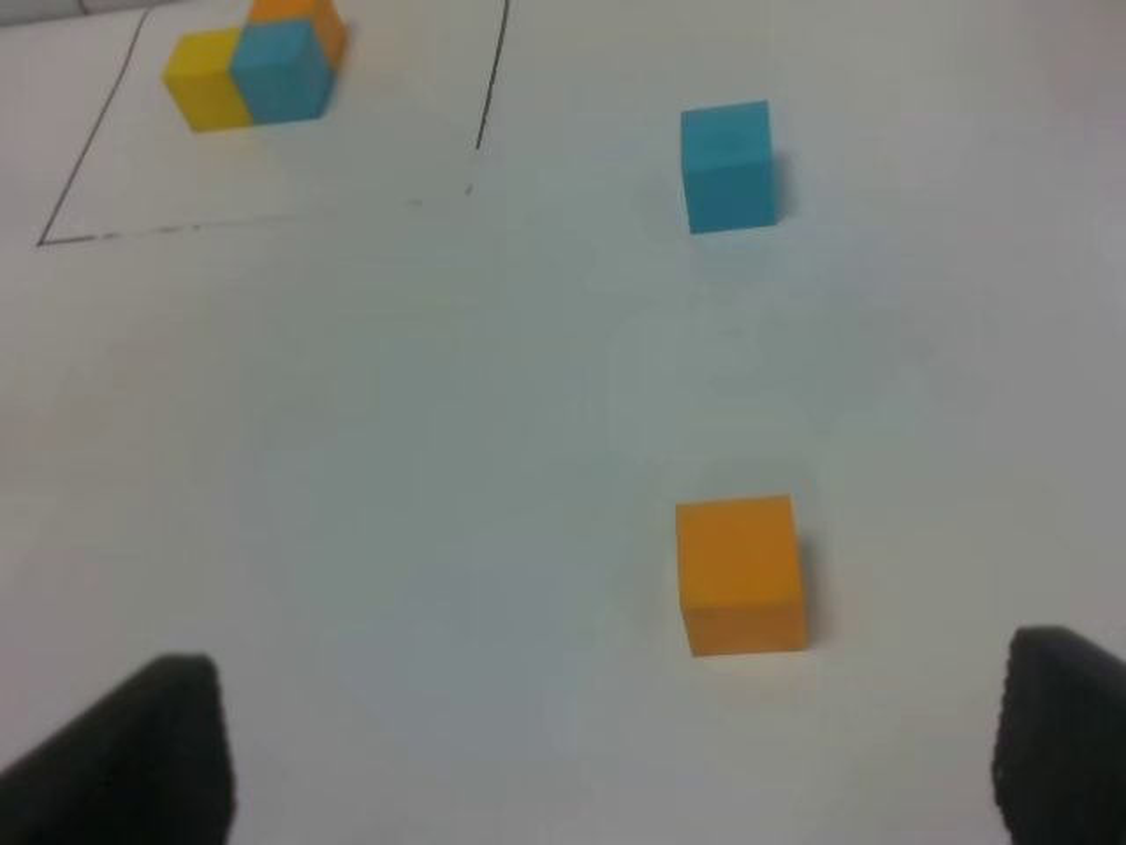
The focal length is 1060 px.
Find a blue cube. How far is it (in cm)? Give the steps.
Pixel: (725, 168)
Endpoints: (721, 107), (734, 229)
Span in the image = √((734 − 721)² + (229 − 107)²) = 123 px
Real span ≈ 5.6 cm
Depth = focal length × real span / span in the image = 1060 × 5.6 / 123 = 48.3 cm
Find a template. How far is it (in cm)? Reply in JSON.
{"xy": [255, 67], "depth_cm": 60.0}
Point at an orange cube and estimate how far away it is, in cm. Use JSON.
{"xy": [739, 574], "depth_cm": 35.3}
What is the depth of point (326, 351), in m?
0.506
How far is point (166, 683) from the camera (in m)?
0.108
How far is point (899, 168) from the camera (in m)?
0.500
